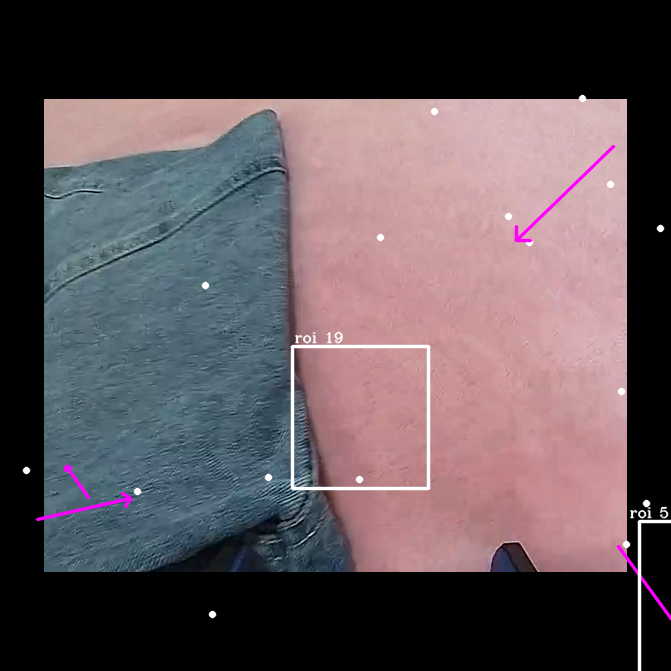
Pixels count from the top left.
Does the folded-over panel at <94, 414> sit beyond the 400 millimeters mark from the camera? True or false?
False

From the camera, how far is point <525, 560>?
94 millimeters

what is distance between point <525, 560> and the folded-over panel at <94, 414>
169 millimeters

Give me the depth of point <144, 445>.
155 millimeters

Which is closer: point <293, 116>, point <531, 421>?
Point <531, 421>

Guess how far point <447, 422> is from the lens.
142 millimeters

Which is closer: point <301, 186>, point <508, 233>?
Point <508, 233>

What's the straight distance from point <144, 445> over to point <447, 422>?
110 millimeters

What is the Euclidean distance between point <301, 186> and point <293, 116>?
72 millimeters

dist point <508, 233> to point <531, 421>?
83 millimeters

